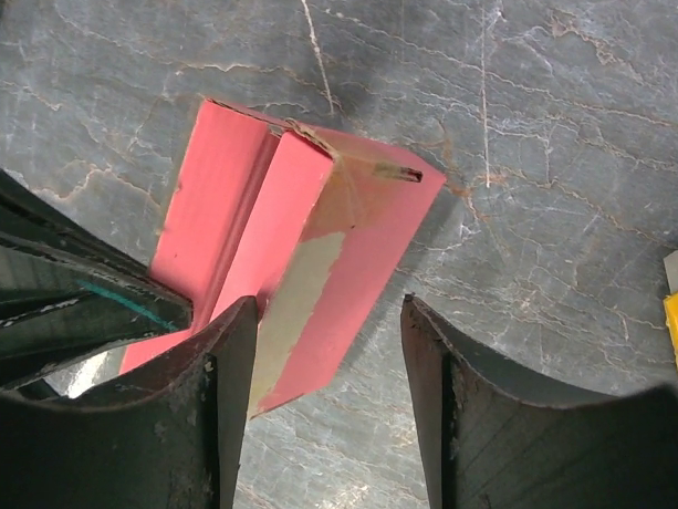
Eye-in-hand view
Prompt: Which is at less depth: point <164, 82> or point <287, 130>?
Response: point <287, 130>

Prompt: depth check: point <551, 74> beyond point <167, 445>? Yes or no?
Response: Yes.

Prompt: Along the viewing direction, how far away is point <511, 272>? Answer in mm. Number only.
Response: 215

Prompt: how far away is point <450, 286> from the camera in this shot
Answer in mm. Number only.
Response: 225

